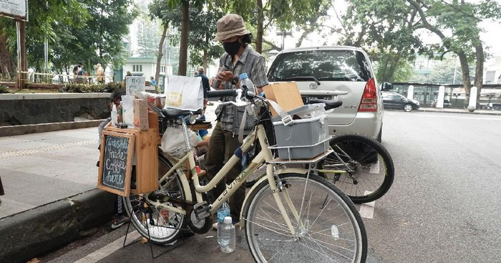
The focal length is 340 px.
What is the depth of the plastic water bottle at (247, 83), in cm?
221.7
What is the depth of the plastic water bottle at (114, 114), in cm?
271.1
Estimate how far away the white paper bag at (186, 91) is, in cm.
246.9
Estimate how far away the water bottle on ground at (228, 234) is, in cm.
262.5
